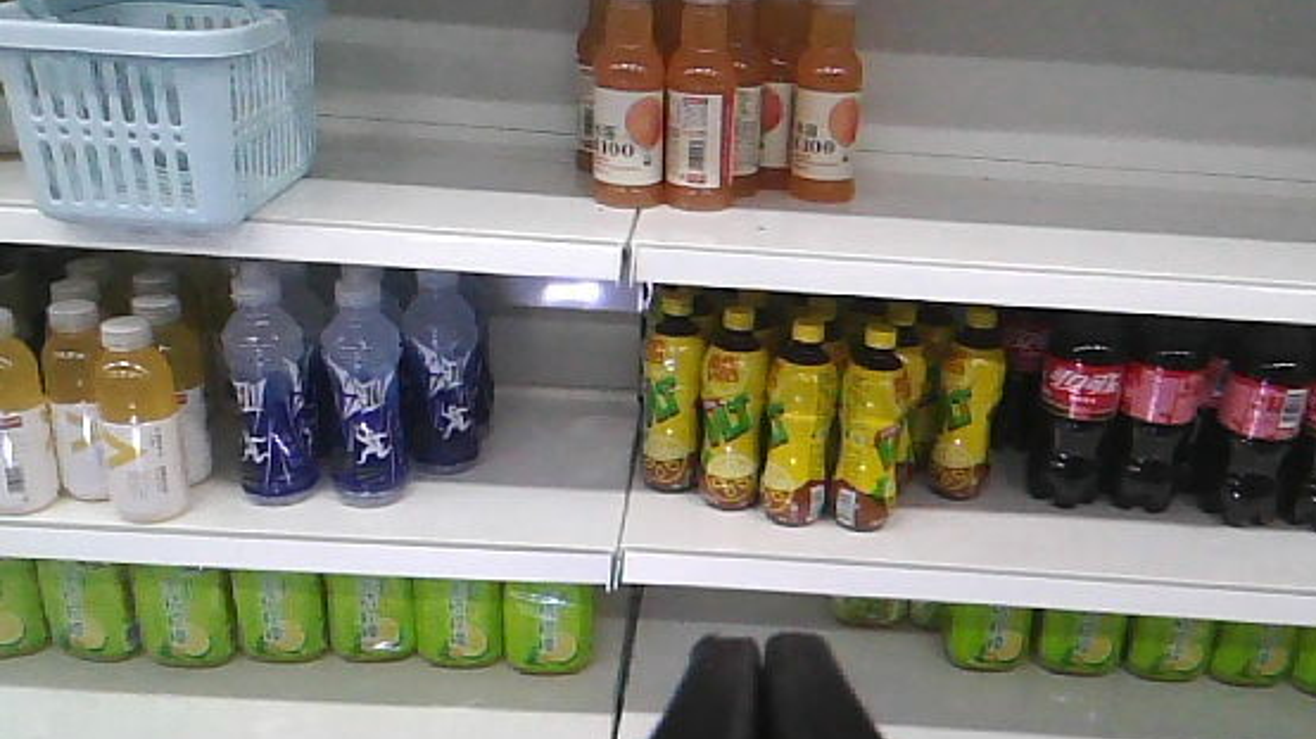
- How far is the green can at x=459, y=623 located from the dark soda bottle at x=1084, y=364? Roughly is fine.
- roughly 72cm
